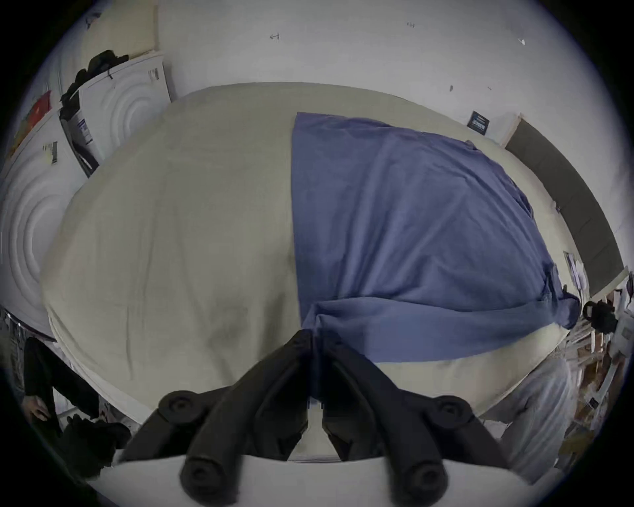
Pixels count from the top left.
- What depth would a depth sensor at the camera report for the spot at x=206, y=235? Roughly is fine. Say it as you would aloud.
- Seventeen centimetres
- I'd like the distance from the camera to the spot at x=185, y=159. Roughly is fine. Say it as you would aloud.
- Twenty-three centimetres
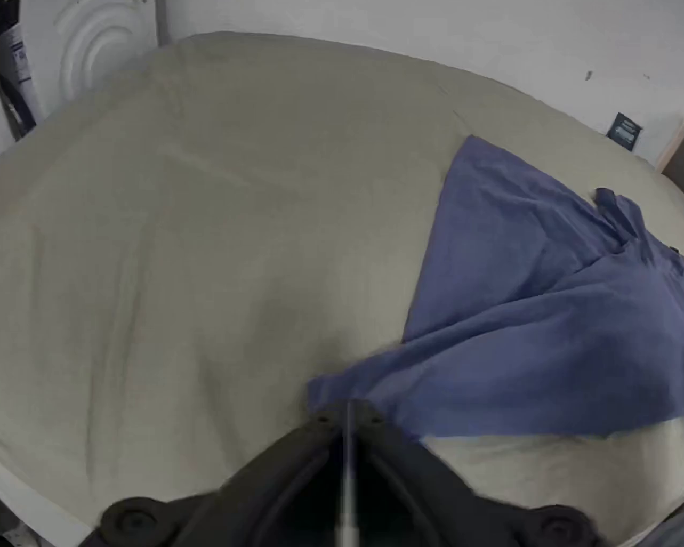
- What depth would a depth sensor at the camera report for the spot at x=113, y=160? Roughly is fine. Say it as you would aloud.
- Twenty-seven centimetres
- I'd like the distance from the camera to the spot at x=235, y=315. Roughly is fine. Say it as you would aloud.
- Nineteen centimetres
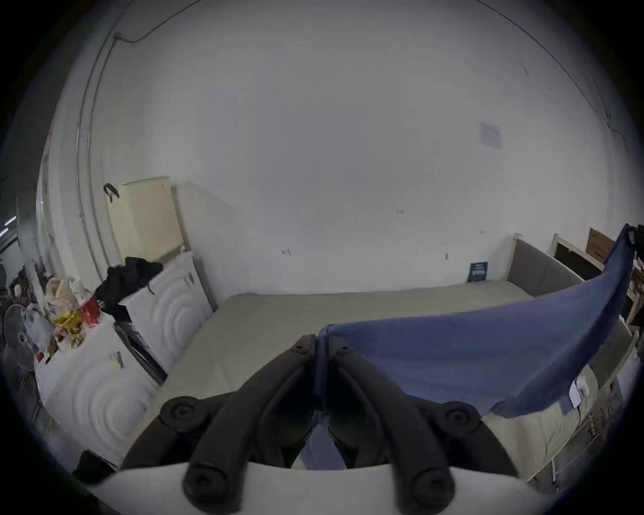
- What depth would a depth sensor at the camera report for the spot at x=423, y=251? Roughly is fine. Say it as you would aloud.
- One hundred two centimetres
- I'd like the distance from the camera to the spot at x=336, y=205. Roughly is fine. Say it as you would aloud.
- Ninety-six centimetres
